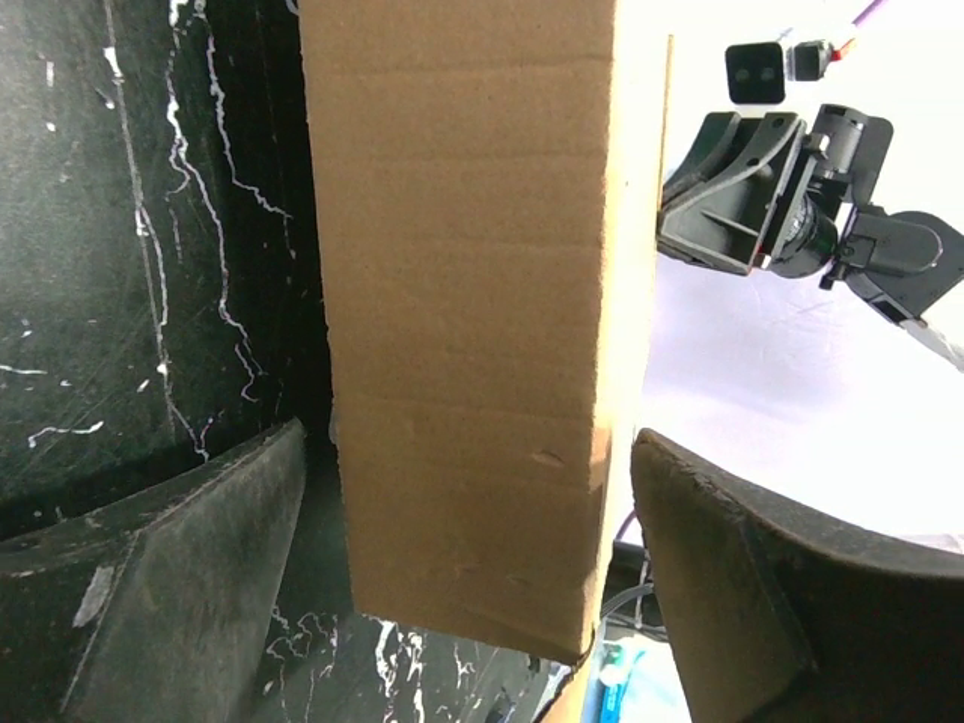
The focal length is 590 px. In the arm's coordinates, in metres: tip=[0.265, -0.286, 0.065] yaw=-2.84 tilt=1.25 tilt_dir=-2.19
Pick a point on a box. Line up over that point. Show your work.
Box: at (487, 134)
Spot straight below the gripper: (304, 414)
Gap right in the picture ≈ -0.024 m (measured in the arm's xy plane; from this camera angle, the point appears right of the landing spot)
Gap up in the picture ≈ 0.069 m
Picture right, in the arm's axes = (cos(yaw), sin(yaw)) = (cos(-2.84), sin(-2.84)) = (-0.955, -0.297)
Picture up, in the arm's axes = (-sin(yaw), cos(yaw)) = (0.297, -0.955)
Move = gap right × picture right + gap up × picture up = -0.024 × (-0.955, -0.297) + 0.069 × (0.297, -0.955) = (0.043, -0.059) m
Target = tip + move = (0.265, -0.286) + (0.043, -0.059) = (0.308, -0.345) m
Length of the move = √(0.043² + (-0.059)²) = 0.073 m
Lined up to begin with (within 0.02 m)? 0.073 ≥ 0.02, so no
